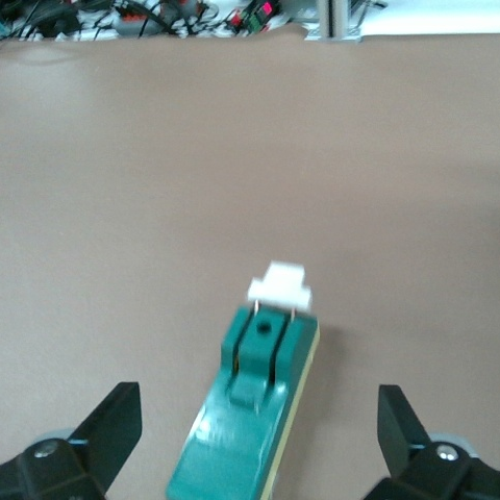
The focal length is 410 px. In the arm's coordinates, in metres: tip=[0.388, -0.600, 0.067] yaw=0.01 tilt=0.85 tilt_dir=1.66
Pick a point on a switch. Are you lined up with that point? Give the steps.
Switch: pixel (250, 423)
Spot straight below the gripper: (273, 444)
Gap right in the picture ≈ -0.011 m
Gap up in the picture ≈ 0.011 m
Picture right, in the arm's axes = (cos(yaw), sin(yaw)) = (cos(0.01), sin(0.01)) = (1.000, 0.010)
Picture up, in the arm's axes = (-sin(yaw), cos(yaw)) = (-0.010, 1.000)
Move = gap right * picture right + gap up * picture up = -0.011 * (1.000, 0.010) + 0.011 * (-0.010, 1.000) = (-0.011, 0.011) m
Target = tip + move = (0.388, -0.600) + (-0.011, 0.011) = (0.377, -0.589) m
Length of the move = sqrt((-0.011)^2 + 0.011^2) = 0.016 m
Lined up (within 0.02 m)? 0.016 < 0.02, so yes
